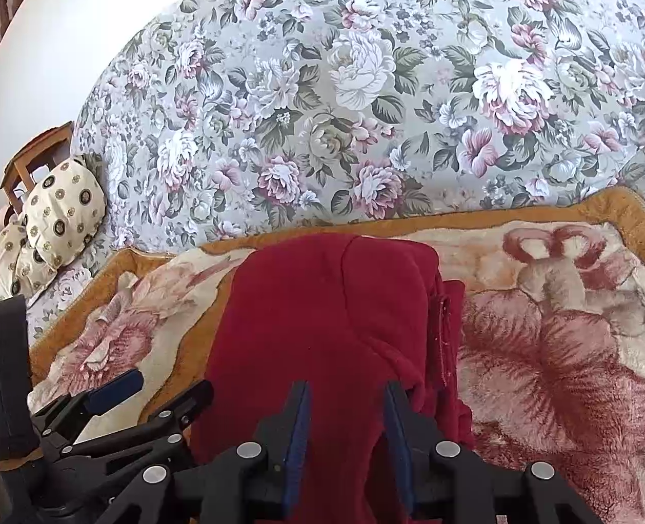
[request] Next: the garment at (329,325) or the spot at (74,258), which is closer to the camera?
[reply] The garment at (329,325)
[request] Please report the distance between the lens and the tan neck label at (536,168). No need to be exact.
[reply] No tan neck label in this image
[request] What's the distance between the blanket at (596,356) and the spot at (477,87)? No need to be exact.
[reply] 38 cm
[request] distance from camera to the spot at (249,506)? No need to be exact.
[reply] 6 cm
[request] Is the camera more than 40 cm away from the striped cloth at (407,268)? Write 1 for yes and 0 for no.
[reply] Can't see any striped cloth
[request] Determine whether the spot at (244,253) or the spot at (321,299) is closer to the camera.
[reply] The spot at (321,299)
